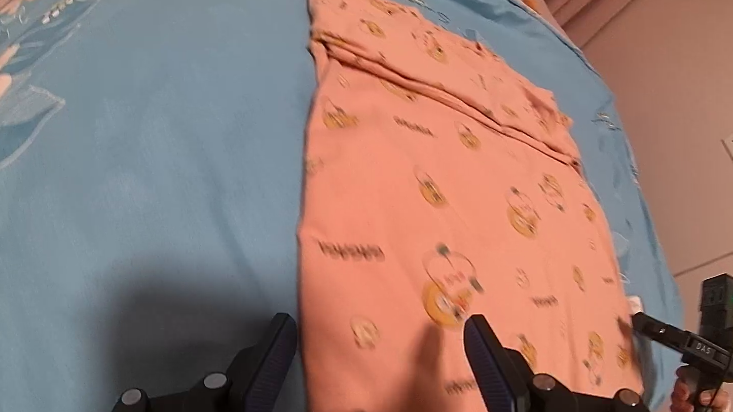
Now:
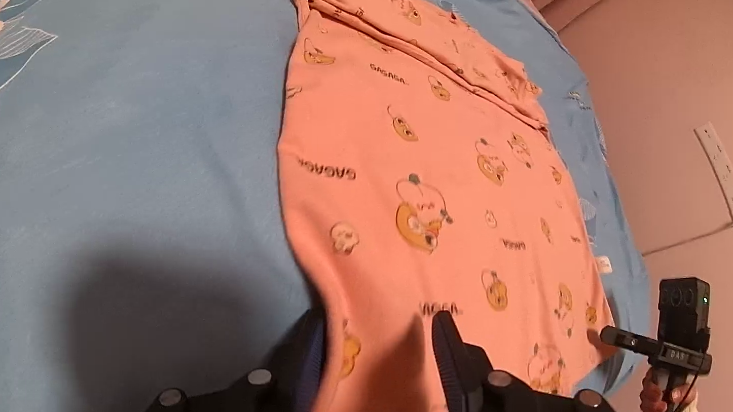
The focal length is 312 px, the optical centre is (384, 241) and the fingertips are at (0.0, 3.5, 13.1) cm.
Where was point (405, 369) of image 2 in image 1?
out of view
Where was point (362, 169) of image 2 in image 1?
[388, 245]
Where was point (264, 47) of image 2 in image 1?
[282, 107]
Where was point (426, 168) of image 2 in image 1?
[455, 234]
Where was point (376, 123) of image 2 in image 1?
[402, 189]
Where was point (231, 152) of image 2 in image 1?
[250, 237]
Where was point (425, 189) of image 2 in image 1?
[453, 258]
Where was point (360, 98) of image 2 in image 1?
[384, 163]
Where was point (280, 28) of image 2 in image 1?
[297, 83]
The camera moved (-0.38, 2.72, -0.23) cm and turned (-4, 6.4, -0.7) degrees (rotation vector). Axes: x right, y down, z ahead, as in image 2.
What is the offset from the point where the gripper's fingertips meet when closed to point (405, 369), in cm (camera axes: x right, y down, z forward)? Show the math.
Match in image 1: out of view, so can't triangulate
Depth by eye ≈ 12.1 cm
Right of the camera ≈ 0.8 cm
Down from the camera ≈ 5.3 cm
From the fingertips = (right, down, depth) - fingertips = (0.8, 5.3, 12.1) - (0.0, 3.5, 13.1) = (0.8, 1.8, -1.0) cm
Would closing now pinch that exact spot? maybe
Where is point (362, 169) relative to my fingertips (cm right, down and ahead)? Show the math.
Match in image 1: (388, 245)
Lens distortion: small
Without the rotation = (388, 245) rotated by (4, -6.4, 0.7) degrees = (353, 223)
Shift in y = 223 - 169 = 54 px
Pixels from centre = 223 - 241 = -18 px
Depth = (focal length · move down - pixels from centre · move ahead) / shift = (312 · 2.72 - (-18) · (-0.23)) / 54 = (848.64 - 4.14) / 54 = 844.5 / 54 = 15.6 cm
Right of the camera = (x - centre x) · depth / focal length = (362 - 384) · 15.6 / 312 = -1.1 cm
Down from the camera = (y - centre y) · depth / focal length = (169 - 241) · 15.6 / 312 = -3.6 cm
From the fingertips = (right, down, depth) - fingertips = (-1.1, -3.6, 15.6) - (0.0, 3.5, 13.1) = (-1.1, -7.1, 2.5) cm
Would closing now pinch that exact spot? no
